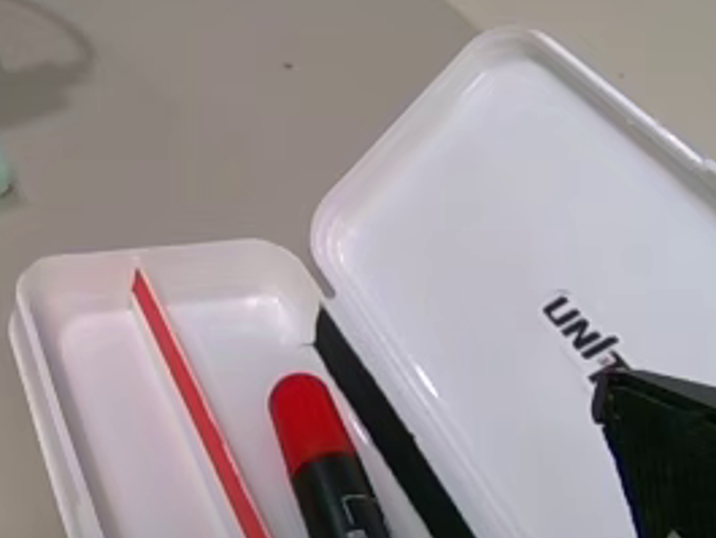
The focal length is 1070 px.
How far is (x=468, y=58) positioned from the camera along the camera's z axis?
0.318 metres

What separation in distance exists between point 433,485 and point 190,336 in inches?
3.51

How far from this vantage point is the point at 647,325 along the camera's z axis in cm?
26.7

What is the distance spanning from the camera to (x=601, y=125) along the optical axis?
0.948 feet

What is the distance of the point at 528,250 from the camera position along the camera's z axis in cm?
29.2

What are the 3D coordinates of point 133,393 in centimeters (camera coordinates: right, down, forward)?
(-6.4, 3.5, 29.6)

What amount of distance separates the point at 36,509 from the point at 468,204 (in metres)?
0.145

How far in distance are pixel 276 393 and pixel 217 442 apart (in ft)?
0.083

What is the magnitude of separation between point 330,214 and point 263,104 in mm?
128

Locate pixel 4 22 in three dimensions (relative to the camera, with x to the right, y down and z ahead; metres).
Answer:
(-0.159, -0.112, 0.465)

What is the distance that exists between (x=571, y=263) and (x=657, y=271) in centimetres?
2.3

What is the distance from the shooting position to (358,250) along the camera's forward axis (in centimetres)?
32.7

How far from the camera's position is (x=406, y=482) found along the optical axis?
0.276m

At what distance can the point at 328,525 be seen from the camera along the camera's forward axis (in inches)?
9.84

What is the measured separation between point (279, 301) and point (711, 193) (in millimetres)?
128

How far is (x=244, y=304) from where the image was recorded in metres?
0.332

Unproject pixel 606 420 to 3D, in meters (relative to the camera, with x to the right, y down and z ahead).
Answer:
(0.023, 0.015, 0.106)

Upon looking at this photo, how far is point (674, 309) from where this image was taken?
0.264m
